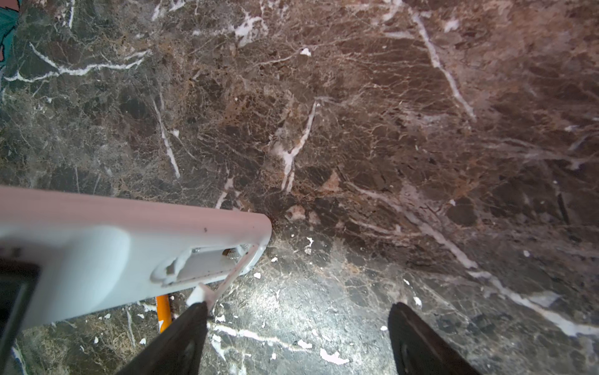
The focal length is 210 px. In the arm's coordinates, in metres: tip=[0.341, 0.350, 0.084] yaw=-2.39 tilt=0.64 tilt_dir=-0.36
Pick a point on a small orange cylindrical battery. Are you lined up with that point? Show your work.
Small orange cylindrical battery: pixel (163, 307)
Going straight down, the gripper lands at: (323, 274)
Error right in the image ~ -0.149 m
Error up in the image ~ -0.038 m
Image right, in the arm's axes = (cos(yaw), sin(yaw)) = (cos(-2.39), sin(-2.39)) = (-0.731, -0.683)
Image up, in the arm's axes = (-sin(yaw), cos(yaw)) = (0.683, -0.731)
Move = error right * image right + error up * image up = -0.149 * (-0.731, -0.683) + (-0.038) * (0.683, -0.731) = (0.083, 0.130) m
Target = tip + move = (0.341, 0.350) + (0.083, 0.130) = (0.424, 0.480) m
Length of the move = sqrt(0.083**2 + 0.130**2) = 0.154 m
Lined up (within 0.02 m)? 0.154 >= 0.02, so no
